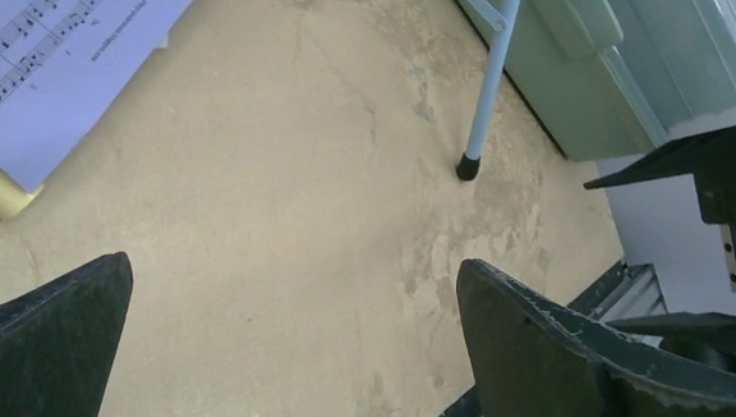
From where this photo was taken, how far away is the surface at (261, 70)? (Unit: centimetres) Round it. Just the number. Answer: 39
Based on this photo, what's the distance between the surface at (152, 236) and the surface at (621, 412)? (Unit: centimetres) Round it. Just the number. Answer: 29
In the actual world, the surface at (686, 337) is how far from the surface at (575, 374)? (Unit: centimetres) Round it. Just the number. Answer: 32
